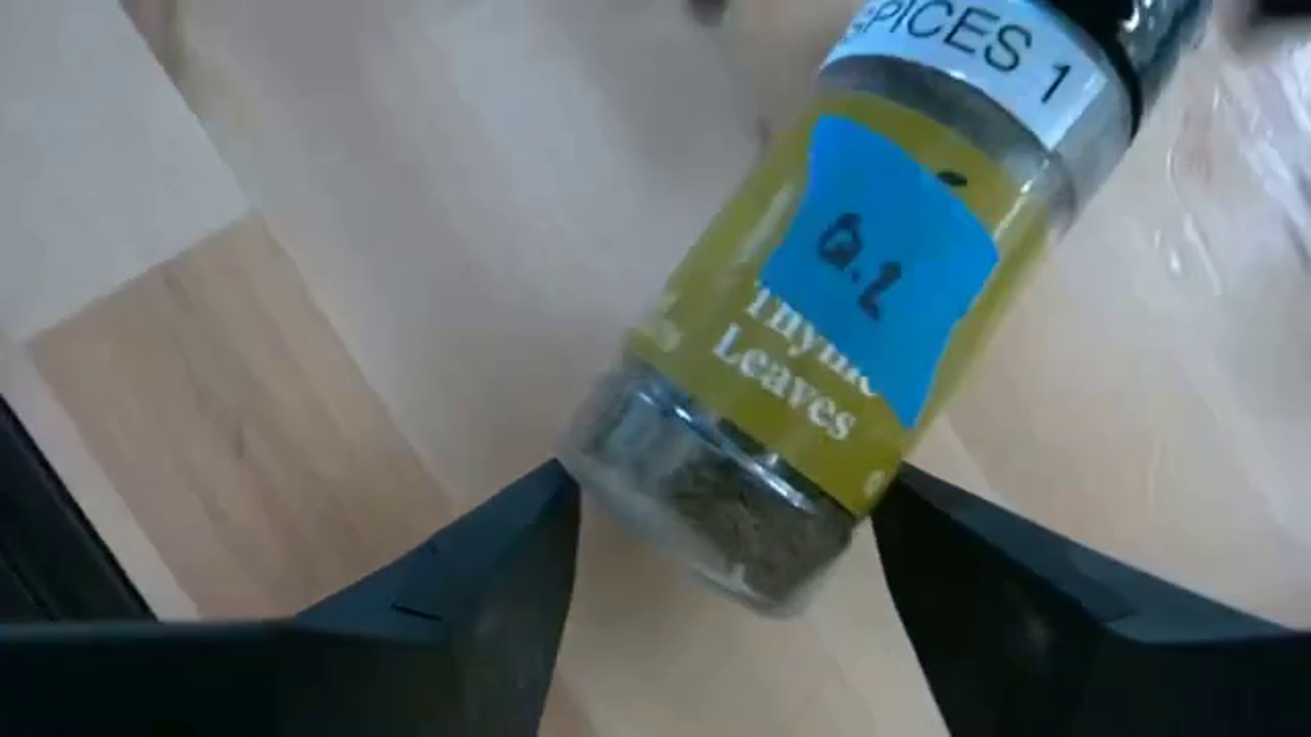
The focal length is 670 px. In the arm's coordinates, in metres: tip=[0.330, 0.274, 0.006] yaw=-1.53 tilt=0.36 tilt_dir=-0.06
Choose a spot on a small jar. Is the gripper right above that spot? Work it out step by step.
Small jar: at (816, 326)
Where the gripper would land: (732, 483)
Error right in the image ≈ 0.007 m
Error up in the image ≈ 0.025 m
Image right, in the arm's axes = (cos(yaw), sin(yaw)) = (cos(-1.53), sin(-1.53)) = (0.041, -0.999)
Image up, in the arm's axes = (-sin(yaw), cos(yaw)) = (0.999, 0.041)
Move = error right * image right + error up * image up = 0.007 * (0.041, -0.999) + 0.025 * (0.999, 0.041) = (0.025, -0.006) m
New position = tip + move = (0.330, 0.274) + (0.025, -0.006) = (0.355, 0.268) m
Length of the move = sqrt(0.025^2 + (-0.006)^2) = 0.026 m
Lined up (within 0.02 m)? 0.026 >= 0.02, so no
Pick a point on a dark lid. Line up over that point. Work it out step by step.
Dark lid: at (1150, 50)
Where the gripper would land: (732, 483)
Error right in the image ≈ 0.053 m
Error up in the image ≈ 0.062 m
Image right, in the arm's axes = (cos(yaw), sin(yaw)) = (cos(-1.53), sin(-1.53)) = (0.041, -0.999)
Image up, in the arm's axes = (-sin(yaw), cos(yaw)) = (0.999, 0.041)
Move = error right * image right + error up * image up = 0.053 * (0.041, -0.999) + 0.062 * (0.999, 0.041) = (0.064, -0.050) m
New position = tip + move = (0.330, 0.274) + (0.064, -0.050) = (0.394, 0.224) m
Length of the move = sqrt(0.064^2 + (-0.050)^2) = 0.081 m
Lined up to begin with (within 0.02 m)? 0.081 >= 0.02, so no
